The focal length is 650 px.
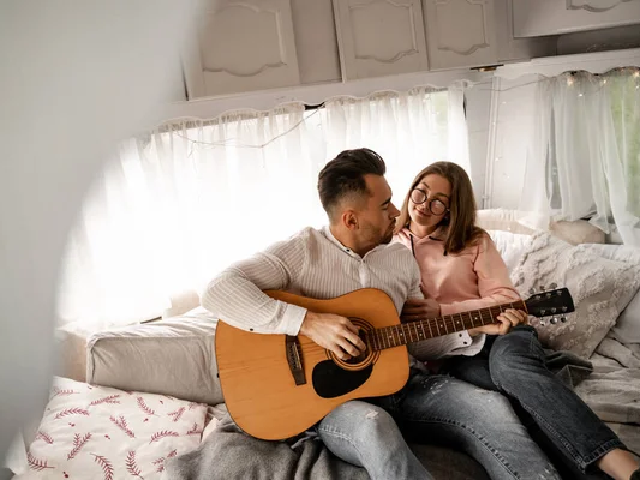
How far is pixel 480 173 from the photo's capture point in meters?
2.86

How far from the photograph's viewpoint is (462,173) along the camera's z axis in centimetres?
199

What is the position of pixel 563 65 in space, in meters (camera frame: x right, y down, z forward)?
(0.89, -0.64, 2.36)

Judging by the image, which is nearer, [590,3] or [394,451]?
[394,451]

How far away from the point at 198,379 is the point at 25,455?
1.62 m

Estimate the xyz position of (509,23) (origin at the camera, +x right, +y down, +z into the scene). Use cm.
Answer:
(69, -78, 234)

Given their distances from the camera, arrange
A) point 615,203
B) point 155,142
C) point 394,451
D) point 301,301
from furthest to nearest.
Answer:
1. point 615,203
2. point 155,142
3. point 301,301
4. point 394,451

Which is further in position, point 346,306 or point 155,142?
point 155,142

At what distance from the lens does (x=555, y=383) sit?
5.09 feet

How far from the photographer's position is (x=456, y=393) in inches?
61.5

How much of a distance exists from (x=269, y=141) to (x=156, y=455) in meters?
1.12

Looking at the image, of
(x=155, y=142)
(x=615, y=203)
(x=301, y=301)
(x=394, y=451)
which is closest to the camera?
(x=394, y=451)

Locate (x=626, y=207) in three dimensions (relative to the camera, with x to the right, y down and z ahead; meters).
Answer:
(1.14, -0.12, 2.41)

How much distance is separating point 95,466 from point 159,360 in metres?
0.37

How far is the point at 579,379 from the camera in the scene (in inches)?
74.3

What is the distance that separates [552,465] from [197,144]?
140 cm

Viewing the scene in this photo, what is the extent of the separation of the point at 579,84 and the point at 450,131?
1.65ft

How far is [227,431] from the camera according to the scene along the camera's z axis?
5.26ft

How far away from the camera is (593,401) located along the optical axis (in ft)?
5.80

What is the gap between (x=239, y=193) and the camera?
2227mm

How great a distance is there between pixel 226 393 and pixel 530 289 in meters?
1.19

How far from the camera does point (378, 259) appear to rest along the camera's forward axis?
5.63 ft

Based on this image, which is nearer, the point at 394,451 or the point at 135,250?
the point at 394,451
